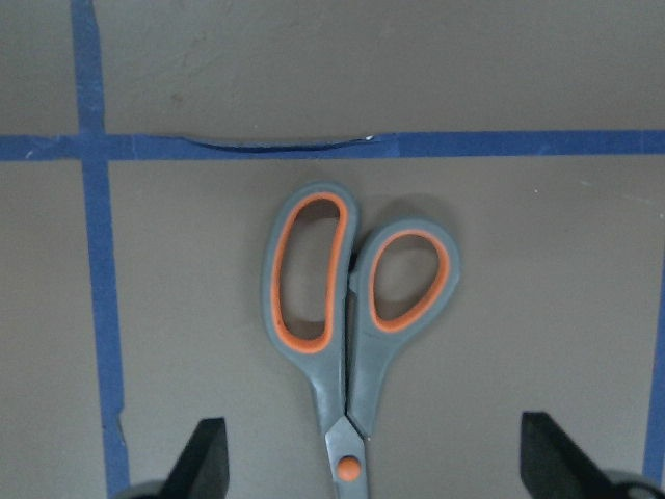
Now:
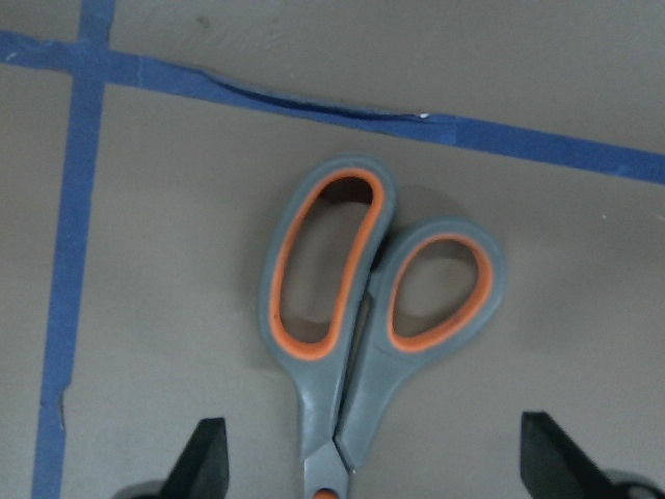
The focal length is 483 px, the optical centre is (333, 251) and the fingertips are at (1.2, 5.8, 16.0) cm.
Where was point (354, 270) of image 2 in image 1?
[335, 275]
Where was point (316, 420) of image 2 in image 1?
[328, 401]
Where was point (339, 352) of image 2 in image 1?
[336, 342]
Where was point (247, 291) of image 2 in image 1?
[253, 306]
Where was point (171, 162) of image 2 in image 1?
[172, 214]
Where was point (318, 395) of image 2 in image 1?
[325, 380]
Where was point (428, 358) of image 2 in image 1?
[410, 333]
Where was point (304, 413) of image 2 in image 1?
[317, 396]
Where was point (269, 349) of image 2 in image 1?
[279, 350]
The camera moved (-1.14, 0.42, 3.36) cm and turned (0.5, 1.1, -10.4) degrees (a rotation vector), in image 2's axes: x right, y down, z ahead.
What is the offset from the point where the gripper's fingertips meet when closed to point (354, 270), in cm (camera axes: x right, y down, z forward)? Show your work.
In image 1: (335, 275)
Lens distortion: small
With the camera's turn undone = (335, 275) rotated by (-0.5, -1.1, 10.4) degrees = (321, 278)
Disparity in x = 321 - 354 = -33 px
Pixels from centre = 321 - 333 = -12 px
Depth = (focal length * move right - pixels from centre * move ahead) / disparity = (483 * (-1.14) - (-12) * 3.36) / (-33) = (-550.62 - (-40.32)) / (-33) = -510.3 / (-33) = 15.5 cm
Right of the camera = (x - centre x) * depth / focal length = (354 - 333) * 15.5 / 483 = 0.7 cm
Down from the camera = (y - centre y) * depth / focal length = (270 - 251) * 15.5 / 483 = 0.6 cm
From the fingertips = (right, down, depth) - fingertips = (0.7, 0.6, 15.5) - (1.2, 5.8, 16.0) = (-0.5, -5.2, -0.5) cm
If I closed now, would that point be between the fingertips? no
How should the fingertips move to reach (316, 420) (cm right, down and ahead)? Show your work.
In image 1: (328, 401)
Lens distortion: small
With the camera's turn undone = (328, 401) rotated by (-0.5, -1.1, 10.4) degrees = (291, 402)
Disparity in x = 291 - 316 = -25 px
Pixels from centre = 291 - 333 = -42 px
Depth = (focal length * move right - pixels from centre * move ahead) / disparity = (483 * (-1.14) - (-42) * 3.36) / (-25) = (-550.62 - (-141.12)) / (-25) = -409.5 / (-25) = 16.4 cm
Right of the camera = (x - centre x) * depth / focal length = (316 - 333) * 16.4 / 483 = -0.6 cm
Down from the camera = (y - centre y) * depth / focal length = (420 - 251) * 16.4 / 483 = 5.7 cm
From the fingertips = (right, down, depth) - fingertips = (-0.6, 5.7, 16.4) - (1.2, 5.8, 16.0) = (-1.8, -0.1, 0.4) cm
If I closed now, would that point be between the fingertips? yes
